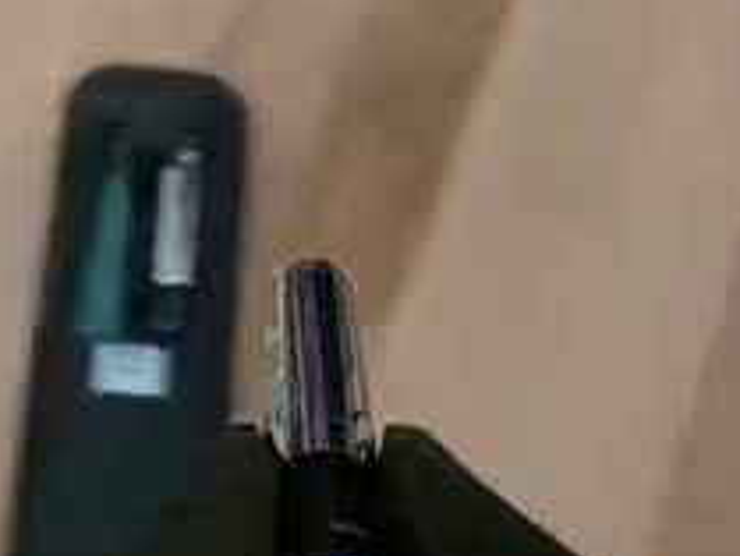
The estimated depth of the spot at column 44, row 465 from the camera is 21.5 cm.
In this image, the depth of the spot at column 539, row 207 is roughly 26.9 cm.
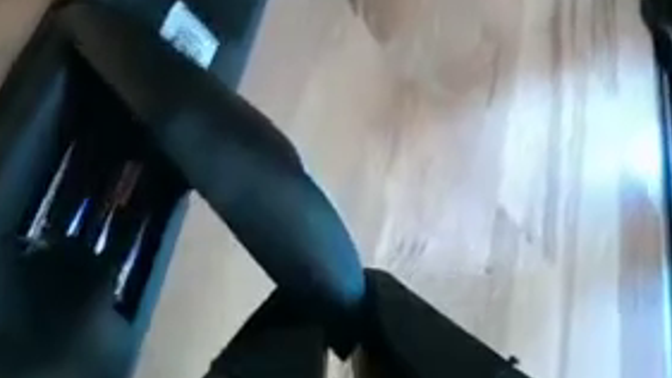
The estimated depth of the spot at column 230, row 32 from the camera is 19.4 cm.
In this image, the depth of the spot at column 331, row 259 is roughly 9.3 cm.
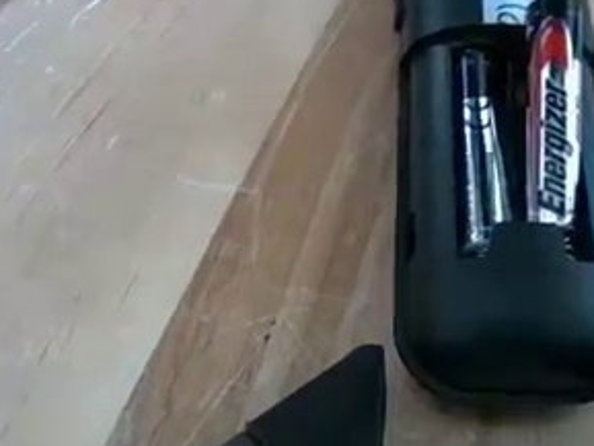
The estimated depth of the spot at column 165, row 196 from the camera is 14.4 cm.
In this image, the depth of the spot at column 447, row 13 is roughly 12.7 cm.
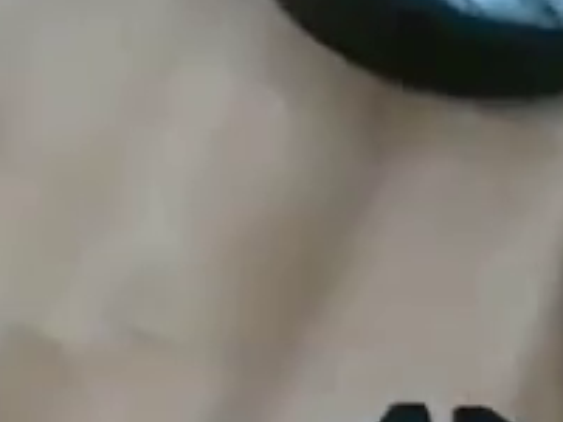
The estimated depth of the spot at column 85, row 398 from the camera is 32.0 cm.
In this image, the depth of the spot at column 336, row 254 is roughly 34.9 cm.
